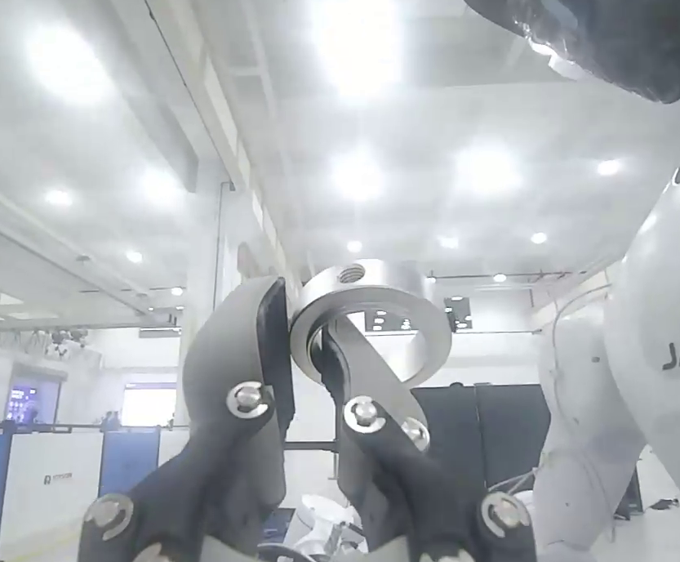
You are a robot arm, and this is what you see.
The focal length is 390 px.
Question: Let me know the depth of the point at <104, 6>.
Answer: ~362 centimetres.

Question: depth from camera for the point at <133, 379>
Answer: ~649 centimetres.

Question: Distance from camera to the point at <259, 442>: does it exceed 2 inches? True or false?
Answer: True.

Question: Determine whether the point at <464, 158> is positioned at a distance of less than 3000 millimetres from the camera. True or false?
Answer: False.

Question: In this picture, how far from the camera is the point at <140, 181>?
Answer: ~527 centimetres.

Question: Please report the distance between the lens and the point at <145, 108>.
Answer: ~456 centimetres.

